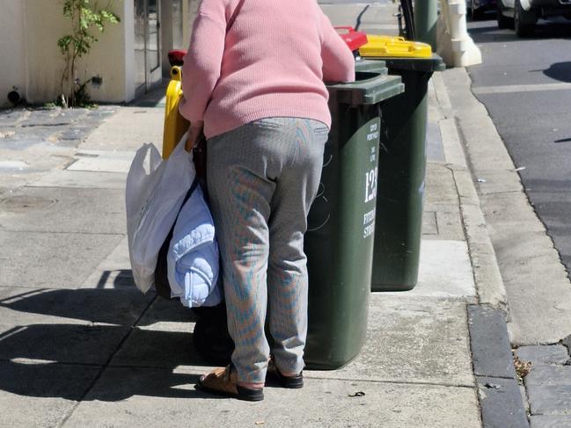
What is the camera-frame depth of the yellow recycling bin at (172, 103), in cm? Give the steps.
Edge pixels: (174, 65), (168, 157)
True size parallel to the image plane ≈ 38.6 cm
Size in pixels = √((174 - 168)² + (157 - 65)²) = 92 px
Focal length ≈ 1010 px
Depth = focal length × true size / size in pixels = 1010 × 38.6 / 92 = 423.8 cm
